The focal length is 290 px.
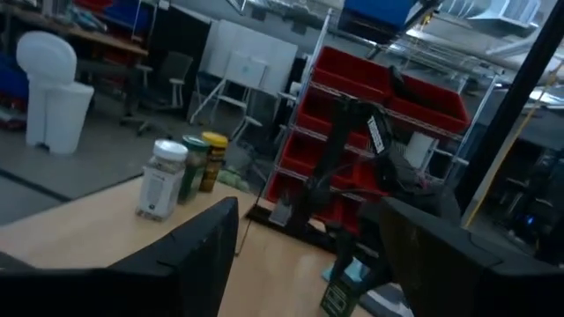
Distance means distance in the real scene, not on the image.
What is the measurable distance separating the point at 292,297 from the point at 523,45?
16.428ft

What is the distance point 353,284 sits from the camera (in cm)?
52.3

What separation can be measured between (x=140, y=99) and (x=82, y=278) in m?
4.143

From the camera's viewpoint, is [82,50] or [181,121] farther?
[181,121]

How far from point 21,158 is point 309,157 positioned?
7.128ft

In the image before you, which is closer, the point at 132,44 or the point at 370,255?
the point at 370,255

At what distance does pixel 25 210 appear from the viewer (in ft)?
5.446

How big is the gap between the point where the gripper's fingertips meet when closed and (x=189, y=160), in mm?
359

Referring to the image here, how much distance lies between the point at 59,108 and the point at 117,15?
2498mm

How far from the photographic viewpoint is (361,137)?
2105 millimetres

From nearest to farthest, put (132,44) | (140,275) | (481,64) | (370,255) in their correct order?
(140,275) → (370,255) → (132,44) → (481,64)

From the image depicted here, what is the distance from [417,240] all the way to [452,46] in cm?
500.0

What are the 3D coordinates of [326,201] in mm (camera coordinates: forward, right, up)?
(770, 114, -106)

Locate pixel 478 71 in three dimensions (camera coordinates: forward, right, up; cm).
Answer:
(428.0, 295.0, 136.5)

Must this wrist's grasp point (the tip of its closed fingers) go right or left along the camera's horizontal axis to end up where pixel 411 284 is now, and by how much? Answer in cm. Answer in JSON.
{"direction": "right", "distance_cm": 2.8}

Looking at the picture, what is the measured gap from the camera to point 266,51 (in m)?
4.446

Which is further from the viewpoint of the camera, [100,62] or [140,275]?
[100,62]

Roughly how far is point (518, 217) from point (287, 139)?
4.631 meters

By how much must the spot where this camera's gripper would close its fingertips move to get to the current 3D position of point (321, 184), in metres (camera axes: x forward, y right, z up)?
(0.649, 0.088, -0.041)

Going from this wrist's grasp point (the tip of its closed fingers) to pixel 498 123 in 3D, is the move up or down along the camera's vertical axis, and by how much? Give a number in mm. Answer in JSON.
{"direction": "up", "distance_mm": 114}

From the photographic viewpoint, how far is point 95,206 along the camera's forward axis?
381 mm

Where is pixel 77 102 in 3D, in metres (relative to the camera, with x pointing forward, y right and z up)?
(2.348, -1.720, 0.492)

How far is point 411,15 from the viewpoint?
6.399 feet

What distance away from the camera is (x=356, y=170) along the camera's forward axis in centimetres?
230.4

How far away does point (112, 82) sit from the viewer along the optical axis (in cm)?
377.3

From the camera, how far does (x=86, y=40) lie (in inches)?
129.66

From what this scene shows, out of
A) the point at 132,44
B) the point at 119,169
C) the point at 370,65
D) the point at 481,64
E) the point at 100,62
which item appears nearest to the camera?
the point at 370,65
